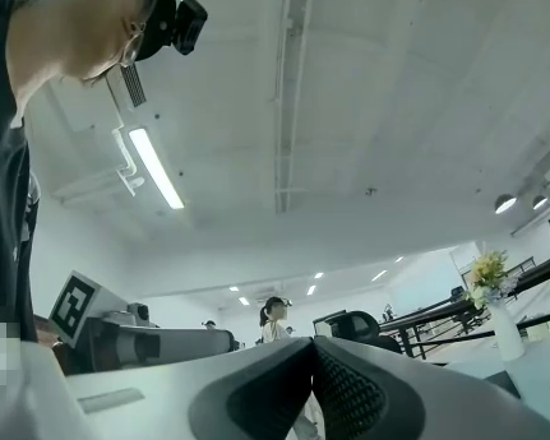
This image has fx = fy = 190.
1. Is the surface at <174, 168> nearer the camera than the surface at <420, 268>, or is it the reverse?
surface at <174, 168>
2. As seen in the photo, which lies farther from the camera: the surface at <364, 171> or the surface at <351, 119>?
surface at <364, 171>
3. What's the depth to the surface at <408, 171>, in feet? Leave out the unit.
10.5
